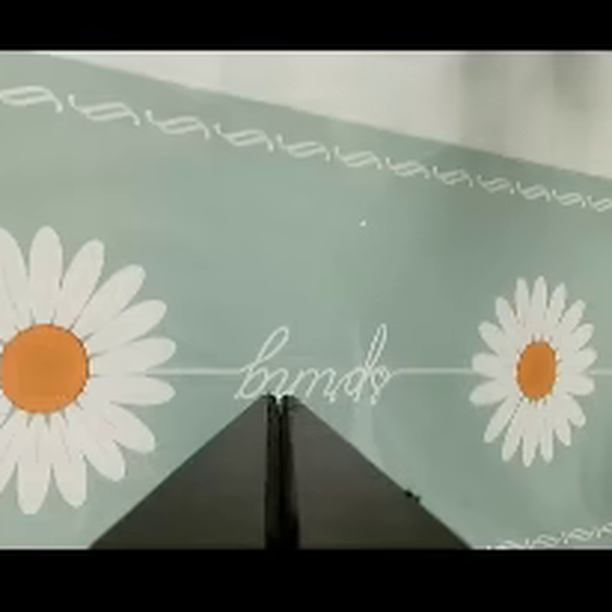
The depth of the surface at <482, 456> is 18 inches.
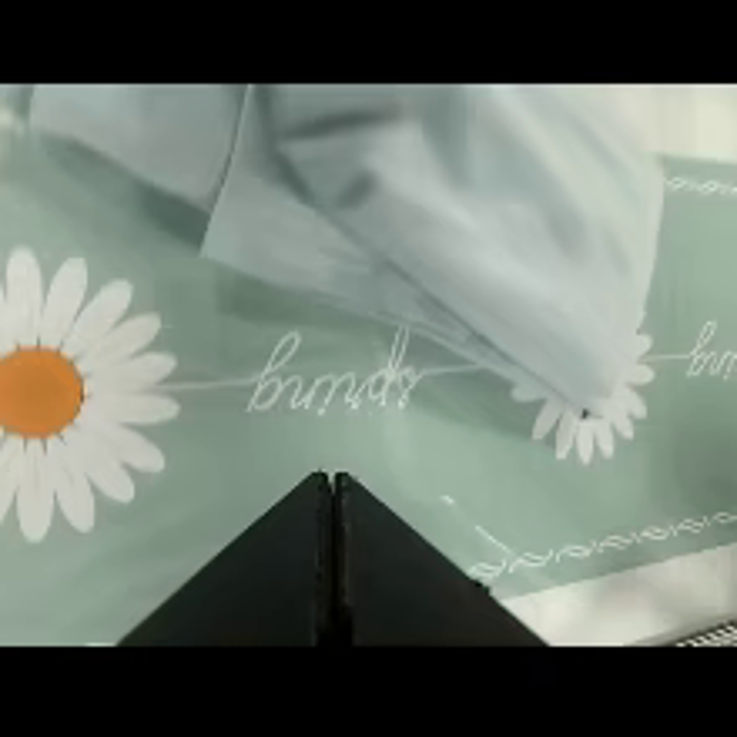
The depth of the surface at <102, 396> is 13 inches.
